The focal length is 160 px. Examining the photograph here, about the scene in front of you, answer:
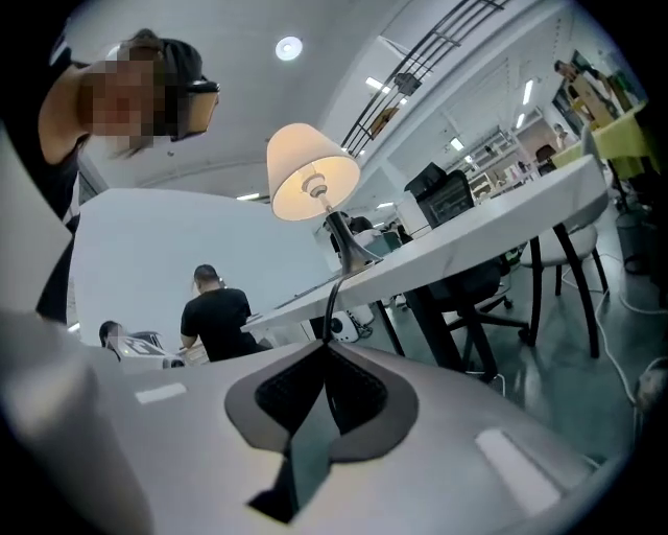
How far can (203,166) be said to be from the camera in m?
3.21

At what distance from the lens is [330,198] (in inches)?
15.20

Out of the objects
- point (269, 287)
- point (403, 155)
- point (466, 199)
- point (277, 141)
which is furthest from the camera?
point (403, 155)

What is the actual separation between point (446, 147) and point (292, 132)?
4.21 m

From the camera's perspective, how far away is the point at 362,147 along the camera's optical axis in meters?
3.05

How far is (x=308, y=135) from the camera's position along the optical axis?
258 millimetres

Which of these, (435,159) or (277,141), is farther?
(435,159)

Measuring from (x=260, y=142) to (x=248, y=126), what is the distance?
1.947 ft

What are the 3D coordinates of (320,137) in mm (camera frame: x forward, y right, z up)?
(258, -20, 247)

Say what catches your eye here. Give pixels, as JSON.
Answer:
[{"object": "black shirt", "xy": [214, 315]}]

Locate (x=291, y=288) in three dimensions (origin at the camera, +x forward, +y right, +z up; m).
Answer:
(1.878, -0.481, -0.291)

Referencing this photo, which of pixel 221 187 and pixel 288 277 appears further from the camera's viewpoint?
pixel 221 187

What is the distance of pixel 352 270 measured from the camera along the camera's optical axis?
280 millimetres

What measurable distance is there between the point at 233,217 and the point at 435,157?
14.028 feet

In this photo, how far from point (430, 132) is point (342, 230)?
3487 millimetres

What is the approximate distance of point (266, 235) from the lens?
6.533 feet

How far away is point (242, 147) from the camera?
3.43 m

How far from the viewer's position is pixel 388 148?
2470mm
